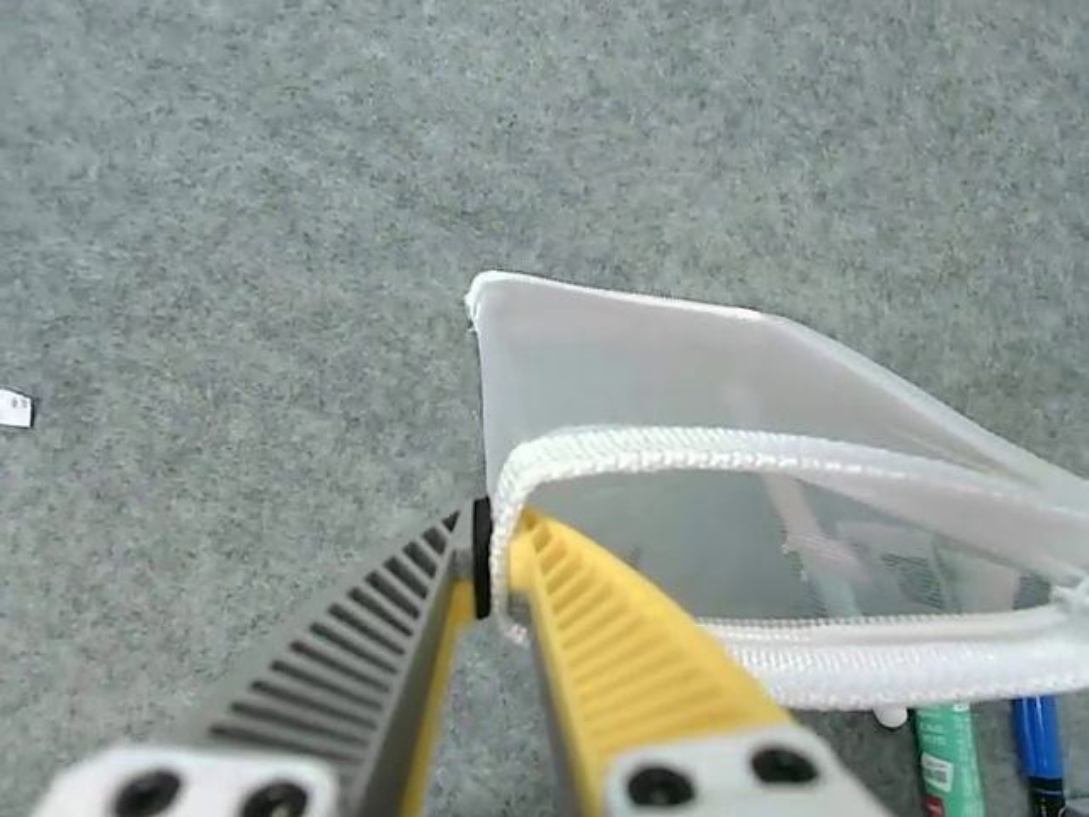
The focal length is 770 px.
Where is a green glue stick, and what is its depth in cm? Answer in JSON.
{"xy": [945, 756], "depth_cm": 30.4}
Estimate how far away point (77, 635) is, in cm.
28.2
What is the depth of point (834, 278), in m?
0.328
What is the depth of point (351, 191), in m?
0.308
